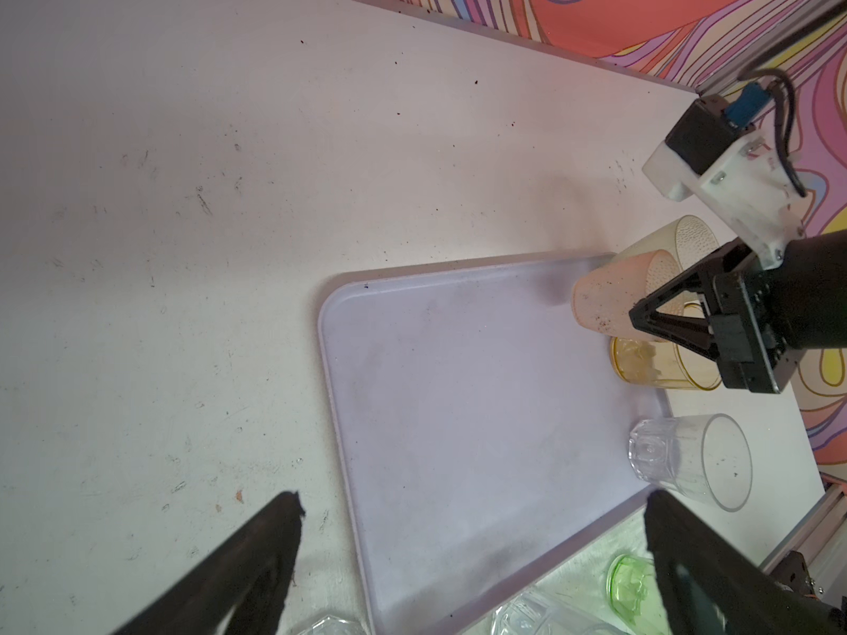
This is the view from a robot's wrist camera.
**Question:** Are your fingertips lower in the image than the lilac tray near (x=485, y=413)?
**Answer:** yes

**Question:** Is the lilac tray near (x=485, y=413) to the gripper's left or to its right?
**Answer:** right

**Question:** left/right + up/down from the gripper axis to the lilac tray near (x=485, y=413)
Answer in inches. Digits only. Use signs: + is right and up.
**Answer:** 0.6, -5.5

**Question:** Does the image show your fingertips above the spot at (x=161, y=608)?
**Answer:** yes

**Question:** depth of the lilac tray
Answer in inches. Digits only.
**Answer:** 13.1

